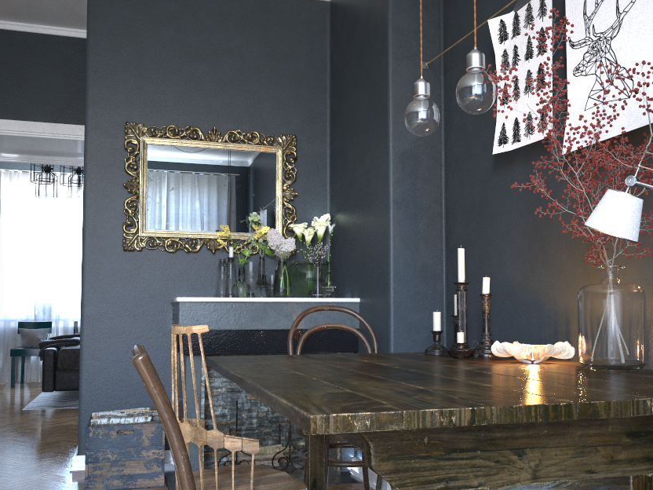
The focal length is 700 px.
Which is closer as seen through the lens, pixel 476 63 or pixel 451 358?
pixel 476 63

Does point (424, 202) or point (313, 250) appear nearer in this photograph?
point (424, 202)

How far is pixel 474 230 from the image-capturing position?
3227 millimetres

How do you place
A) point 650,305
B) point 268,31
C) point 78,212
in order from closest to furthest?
1. point 650,305
2. point 268,31
3. point 78,212

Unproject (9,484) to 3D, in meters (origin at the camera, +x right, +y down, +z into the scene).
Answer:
(-1.65, 1.25, 3.66)

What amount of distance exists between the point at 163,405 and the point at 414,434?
0.47 meters

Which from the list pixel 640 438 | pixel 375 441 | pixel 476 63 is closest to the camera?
pixel 375 441

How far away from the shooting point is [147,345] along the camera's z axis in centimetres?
416

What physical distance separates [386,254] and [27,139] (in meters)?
3.39

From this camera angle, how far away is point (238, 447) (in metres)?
1.92

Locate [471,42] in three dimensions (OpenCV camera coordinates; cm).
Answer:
(69, -96, 332)

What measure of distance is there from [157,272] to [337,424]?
331cm

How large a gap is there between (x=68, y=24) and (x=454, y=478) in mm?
4921

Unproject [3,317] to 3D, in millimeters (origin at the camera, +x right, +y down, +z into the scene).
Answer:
(-4193, 948, 9193)

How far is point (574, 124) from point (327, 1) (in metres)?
2.76

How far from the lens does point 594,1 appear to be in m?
2.27

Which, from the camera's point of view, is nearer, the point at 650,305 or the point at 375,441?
the point at 375,441

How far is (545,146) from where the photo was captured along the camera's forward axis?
6.51 feet

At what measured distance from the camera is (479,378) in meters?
1.67

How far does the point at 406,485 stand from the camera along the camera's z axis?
4.18ft

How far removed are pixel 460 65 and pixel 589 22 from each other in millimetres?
1170

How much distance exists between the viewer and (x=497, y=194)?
3.03 metres

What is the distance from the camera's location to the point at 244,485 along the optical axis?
2.04 metres
